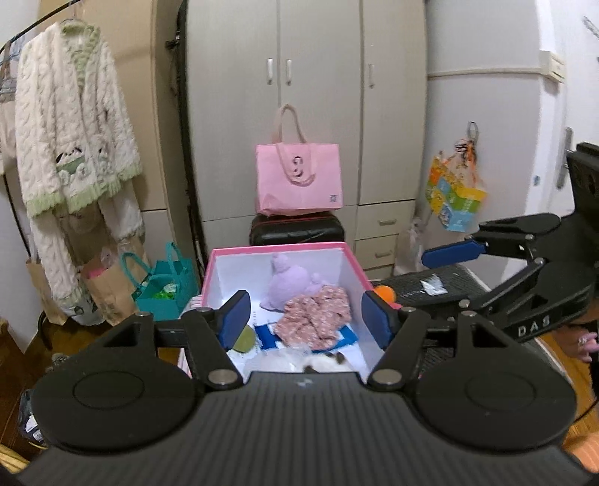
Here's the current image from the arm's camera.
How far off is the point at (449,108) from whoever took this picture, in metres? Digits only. 1.02
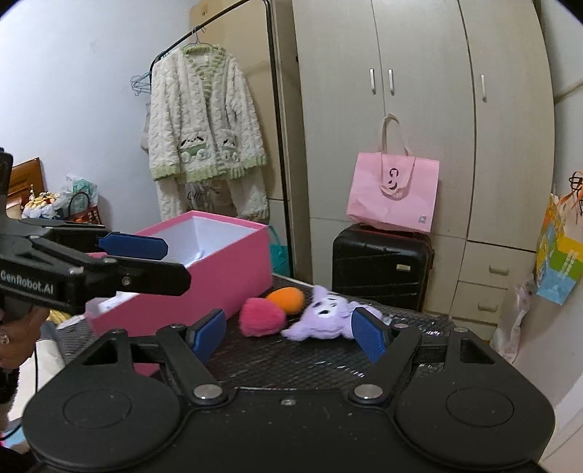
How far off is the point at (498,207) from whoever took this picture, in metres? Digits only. 0.77
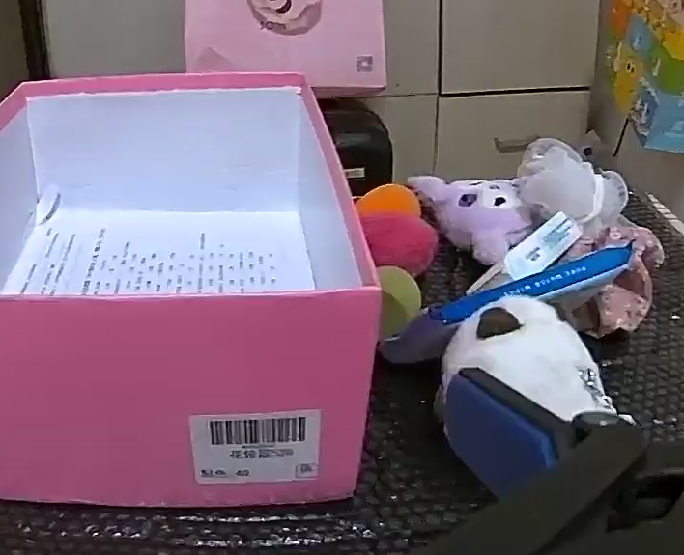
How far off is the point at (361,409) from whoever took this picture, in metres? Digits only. 0.28
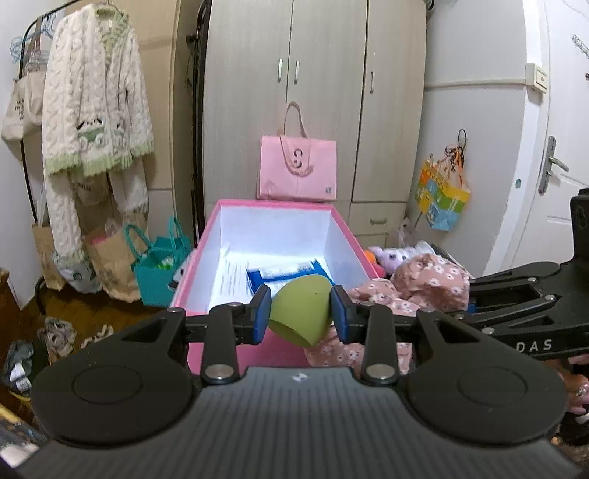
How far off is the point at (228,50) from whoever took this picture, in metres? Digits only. 0.93
